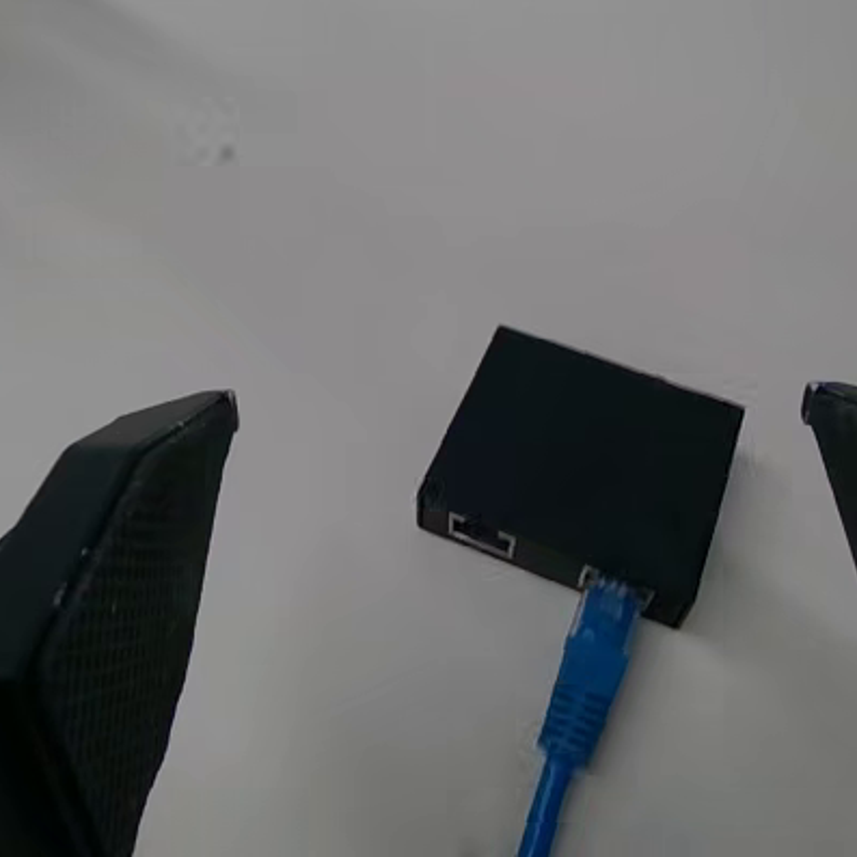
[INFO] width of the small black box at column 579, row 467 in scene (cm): 5.3
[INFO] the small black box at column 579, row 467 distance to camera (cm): 16.5
